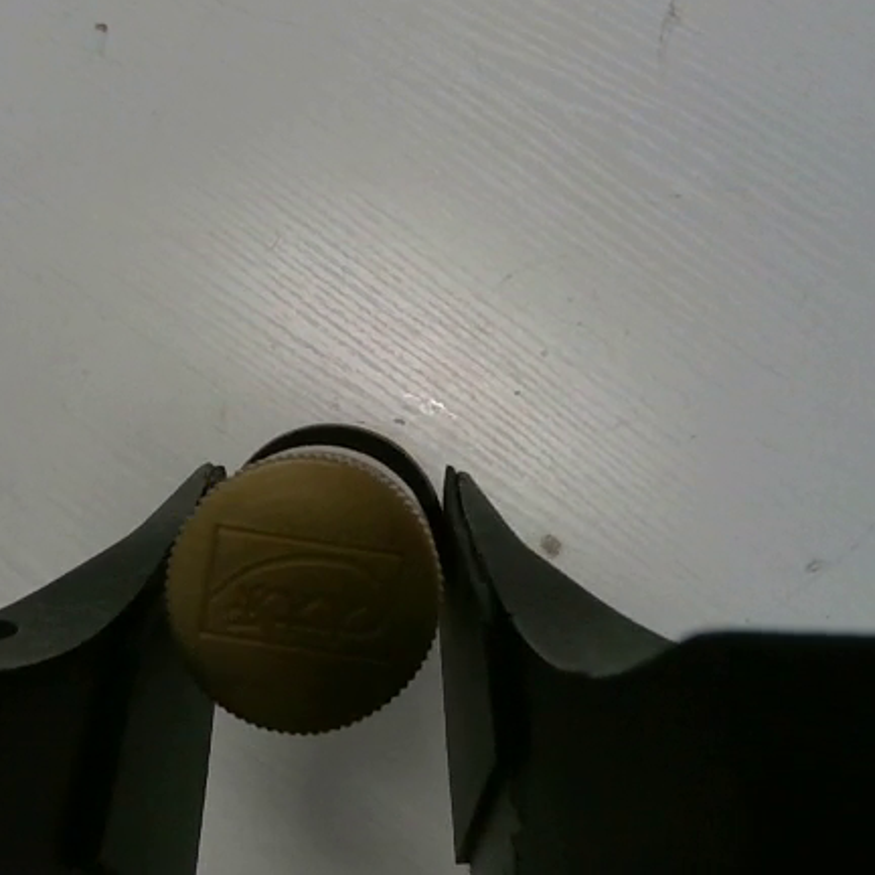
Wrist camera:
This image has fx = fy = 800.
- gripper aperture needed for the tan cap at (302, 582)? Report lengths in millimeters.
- Around 29 millimeters across.
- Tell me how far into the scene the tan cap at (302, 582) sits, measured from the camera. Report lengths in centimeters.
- 8.3 centimeters or so.
